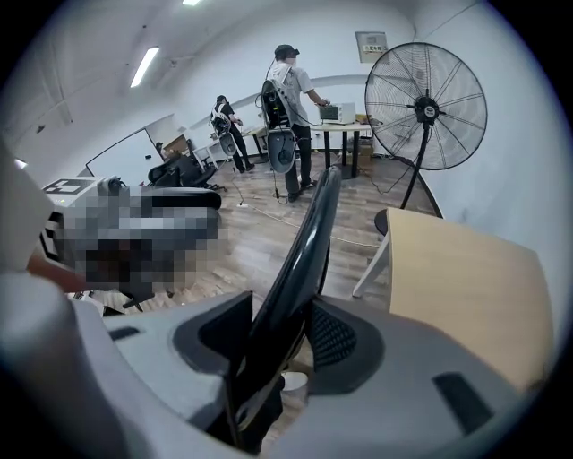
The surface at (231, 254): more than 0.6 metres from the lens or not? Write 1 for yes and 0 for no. 1
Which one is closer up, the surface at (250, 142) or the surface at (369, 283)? Going with the surface at (369, 283).
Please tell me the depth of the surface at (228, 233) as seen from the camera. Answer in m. Estimated at 1.67 metres.
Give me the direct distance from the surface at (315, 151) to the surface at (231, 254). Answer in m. Roughly 2.81 metres.
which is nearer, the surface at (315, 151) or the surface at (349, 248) I'd say the surface at (349, 248).
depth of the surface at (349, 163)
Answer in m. The depth is 2.12 metres.
